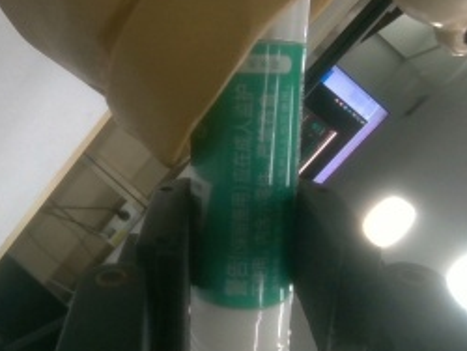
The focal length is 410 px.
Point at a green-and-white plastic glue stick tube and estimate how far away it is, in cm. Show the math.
Position in the image: (245, 139)
Opposite edges: (195, 193), (294, 198)
Size in pixels = √((294 - 195)² + (198 - 193)²) = 99 px
Actual size ≈ 1.9 cm
Depth = focal length · actual size / size in pixels = 410 · 1.9 / 99 = 7.9 cm
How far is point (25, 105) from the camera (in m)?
0.188
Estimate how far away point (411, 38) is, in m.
4.033
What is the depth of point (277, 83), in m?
0.071
